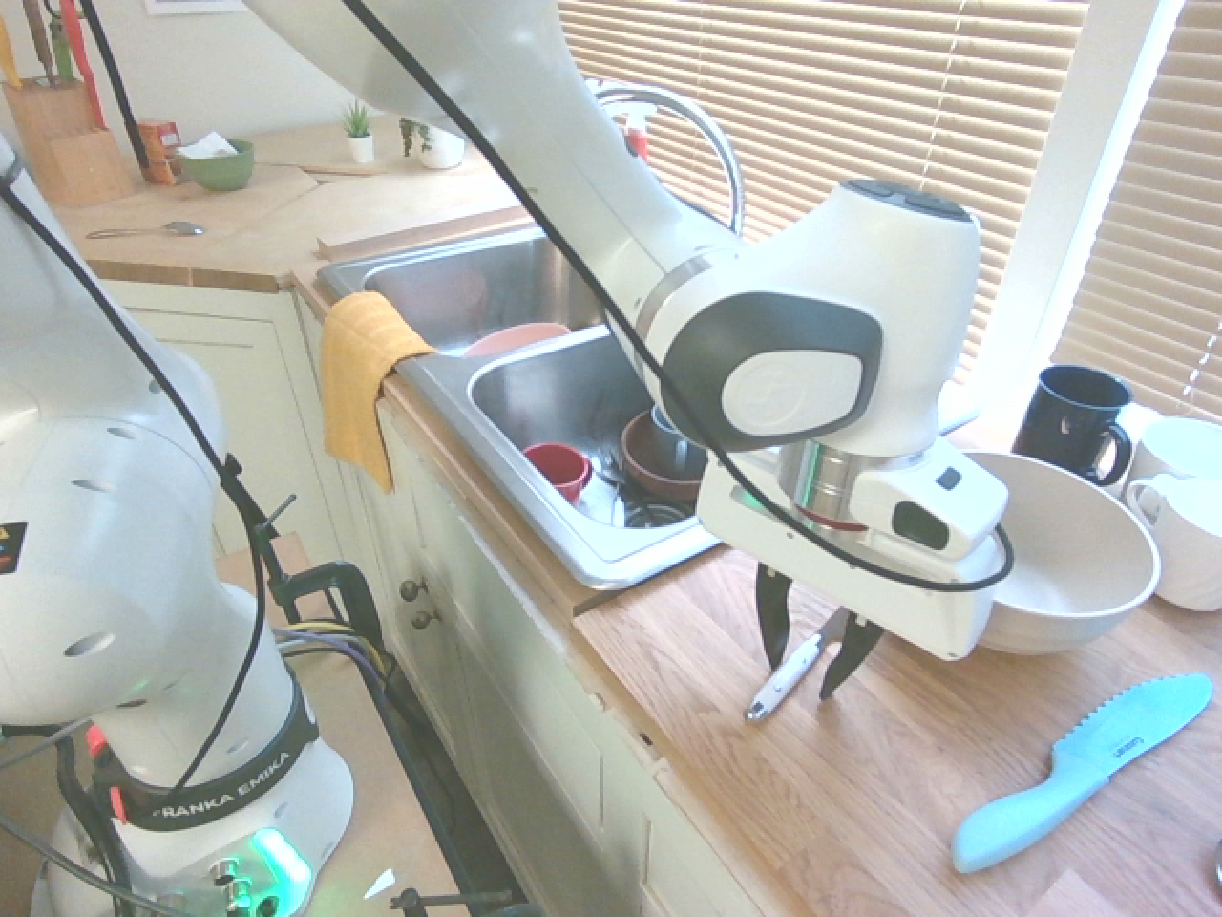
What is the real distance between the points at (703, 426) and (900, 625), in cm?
19.7
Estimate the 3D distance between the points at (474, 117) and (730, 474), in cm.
27.7
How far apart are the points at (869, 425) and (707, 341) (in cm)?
11.4
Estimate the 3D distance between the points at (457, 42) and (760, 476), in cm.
31.3
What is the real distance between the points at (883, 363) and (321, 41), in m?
0.278
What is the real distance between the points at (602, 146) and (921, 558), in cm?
28.2
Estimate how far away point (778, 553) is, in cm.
50.2
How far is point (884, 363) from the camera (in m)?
0.374
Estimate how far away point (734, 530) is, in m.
0.523
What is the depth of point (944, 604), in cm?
42.8
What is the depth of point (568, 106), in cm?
37.3
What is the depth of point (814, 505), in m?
0.434
